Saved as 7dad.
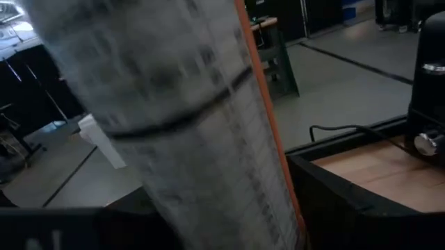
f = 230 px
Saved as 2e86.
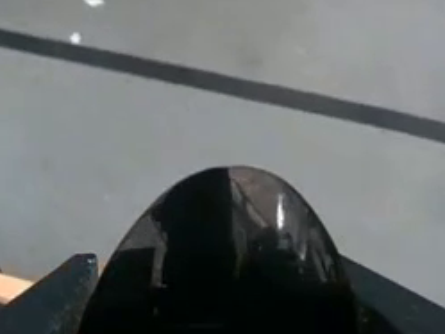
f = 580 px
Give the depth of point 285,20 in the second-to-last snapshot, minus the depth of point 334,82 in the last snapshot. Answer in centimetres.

257 cm.

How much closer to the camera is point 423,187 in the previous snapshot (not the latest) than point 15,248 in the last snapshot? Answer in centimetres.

98 cm.

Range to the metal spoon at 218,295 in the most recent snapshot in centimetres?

8 cm.

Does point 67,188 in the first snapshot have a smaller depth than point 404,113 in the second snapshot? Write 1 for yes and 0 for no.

0

